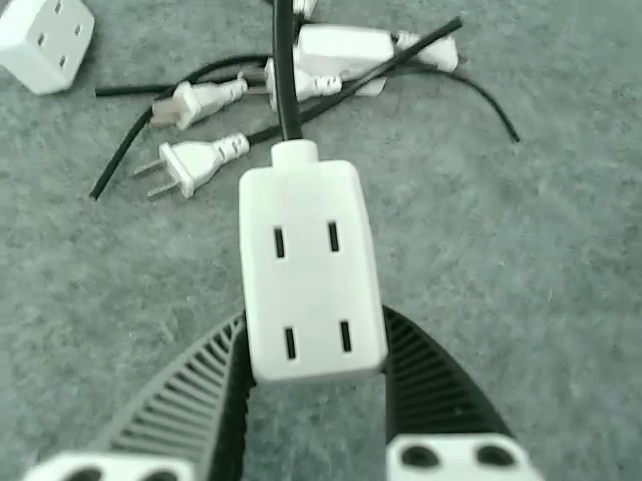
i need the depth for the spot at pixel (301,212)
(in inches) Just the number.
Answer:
4.2
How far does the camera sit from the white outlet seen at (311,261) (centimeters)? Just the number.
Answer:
10.5
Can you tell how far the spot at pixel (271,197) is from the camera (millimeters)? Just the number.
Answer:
108
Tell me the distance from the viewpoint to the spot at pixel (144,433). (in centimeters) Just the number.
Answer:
8.1
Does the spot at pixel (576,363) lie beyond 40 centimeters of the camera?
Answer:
no
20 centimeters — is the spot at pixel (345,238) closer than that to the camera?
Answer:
yes
